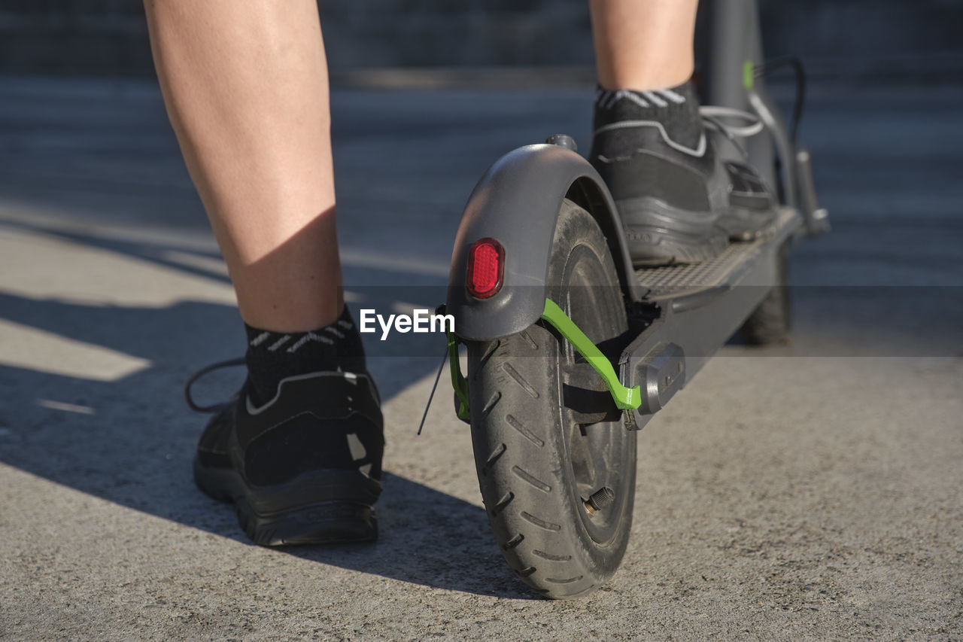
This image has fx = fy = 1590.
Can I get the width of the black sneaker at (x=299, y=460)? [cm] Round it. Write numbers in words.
Eleven centimetres.
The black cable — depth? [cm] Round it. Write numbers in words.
One hundred sixty-six centimetres.
